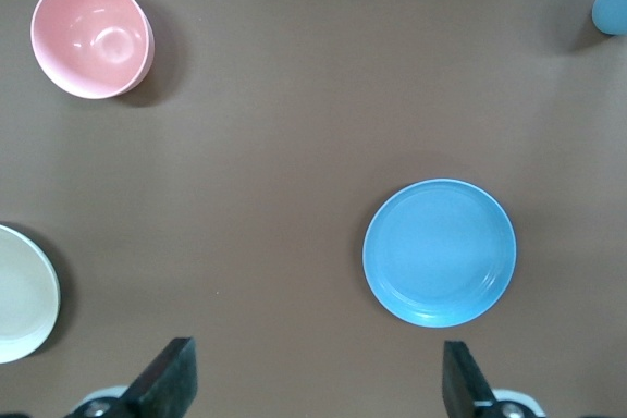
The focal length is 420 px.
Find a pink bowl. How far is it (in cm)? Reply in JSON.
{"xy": [93, 42], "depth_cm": 52.3}
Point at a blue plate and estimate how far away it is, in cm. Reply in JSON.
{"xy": [439, 247], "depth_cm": 56.4}
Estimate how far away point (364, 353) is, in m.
0.59
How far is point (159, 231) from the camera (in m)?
0.57
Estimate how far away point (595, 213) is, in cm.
55.9
